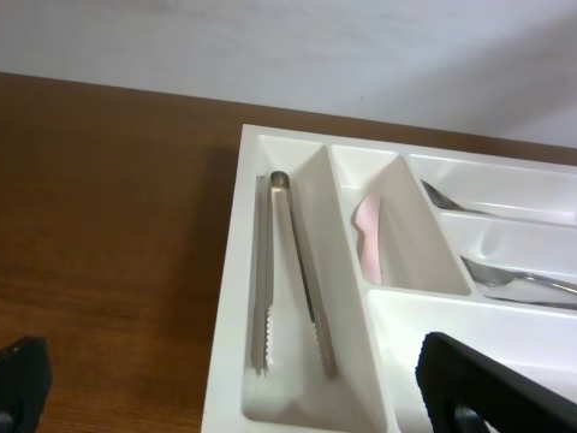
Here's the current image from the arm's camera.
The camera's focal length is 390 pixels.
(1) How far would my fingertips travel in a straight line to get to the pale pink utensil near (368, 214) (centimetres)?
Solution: 32.7
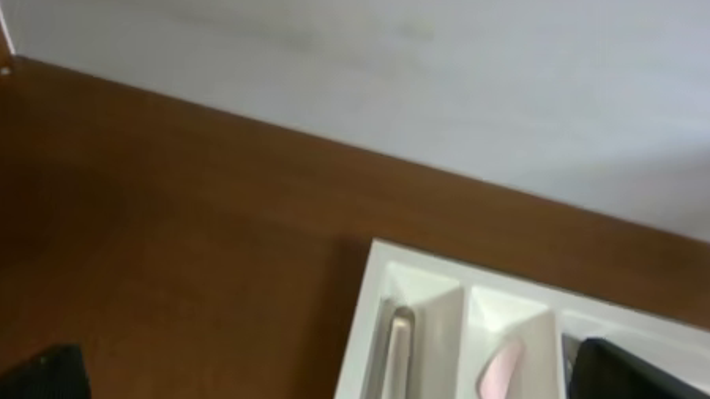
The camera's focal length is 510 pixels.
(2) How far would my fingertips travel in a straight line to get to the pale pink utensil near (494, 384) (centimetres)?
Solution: 40.6
